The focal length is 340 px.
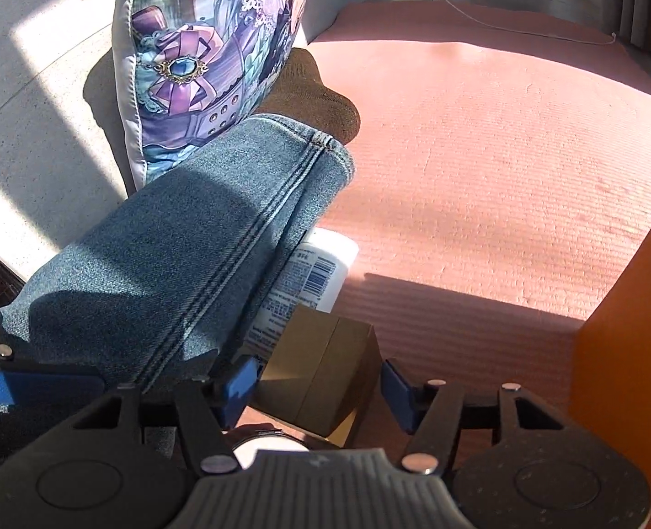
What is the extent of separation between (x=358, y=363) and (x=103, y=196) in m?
0.310

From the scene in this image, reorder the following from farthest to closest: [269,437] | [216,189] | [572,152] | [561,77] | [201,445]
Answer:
[561,77] → [572,152] → [216,189] → [269,437] → [201,445]

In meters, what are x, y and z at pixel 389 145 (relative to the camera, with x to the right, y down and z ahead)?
(0.066, -0.123, 0.337)

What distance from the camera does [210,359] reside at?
191 mm

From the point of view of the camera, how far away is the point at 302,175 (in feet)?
0.909

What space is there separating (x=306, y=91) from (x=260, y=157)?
0.130 m

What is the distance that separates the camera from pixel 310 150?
28.2 centimetres

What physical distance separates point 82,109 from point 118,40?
0.123 m

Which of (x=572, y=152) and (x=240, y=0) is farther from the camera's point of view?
(x=572, y=152)

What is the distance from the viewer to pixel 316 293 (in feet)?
0.736

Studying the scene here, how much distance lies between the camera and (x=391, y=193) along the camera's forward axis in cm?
29.5

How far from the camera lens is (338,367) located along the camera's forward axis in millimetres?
153

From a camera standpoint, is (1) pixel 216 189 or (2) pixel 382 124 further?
(2) pixel 382 124

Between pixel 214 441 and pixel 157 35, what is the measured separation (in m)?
0.231

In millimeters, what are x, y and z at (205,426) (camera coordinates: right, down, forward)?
(-28, 38, 70)

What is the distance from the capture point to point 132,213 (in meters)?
0.186

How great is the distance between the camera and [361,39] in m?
0.568

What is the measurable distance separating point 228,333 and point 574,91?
1.758ft

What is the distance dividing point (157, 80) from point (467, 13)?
2.479ft

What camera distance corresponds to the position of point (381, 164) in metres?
0.320

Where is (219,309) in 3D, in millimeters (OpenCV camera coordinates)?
(-62, 26, 191)

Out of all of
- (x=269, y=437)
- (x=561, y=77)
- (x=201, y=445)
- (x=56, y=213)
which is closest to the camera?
(x=201, y=445)

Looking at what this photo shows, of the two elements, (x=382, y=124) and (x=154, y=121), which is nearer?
(x=154, y=121)
